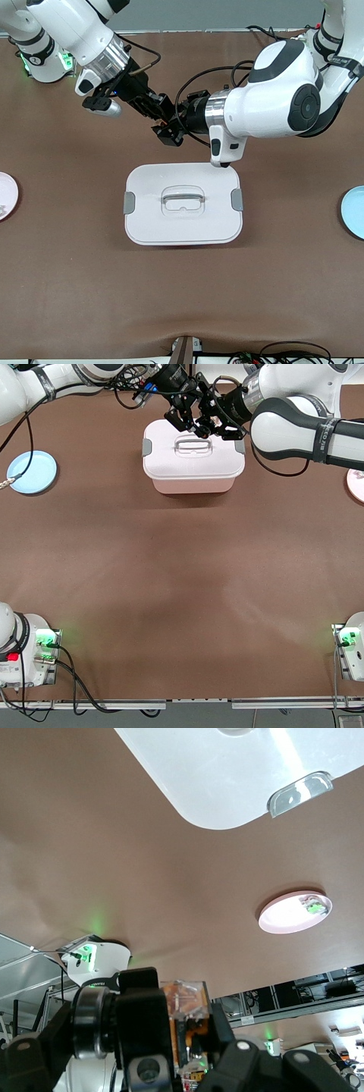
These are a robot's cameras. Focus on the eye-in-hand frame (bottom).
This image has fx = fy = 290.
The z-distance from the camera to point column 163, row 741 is 26.1cm.
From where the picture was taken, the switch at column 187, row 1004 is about 13.8cm away.
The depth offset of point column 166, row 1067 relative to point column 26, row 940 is -68.2cm.
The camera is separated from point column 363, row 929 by 92.0cm.
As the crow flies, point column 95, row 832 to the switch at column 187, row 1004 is 44.9cm.
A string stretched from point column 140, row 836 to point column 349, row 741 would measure 34.4cm.
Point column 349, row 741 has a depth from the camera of 28.1cm.
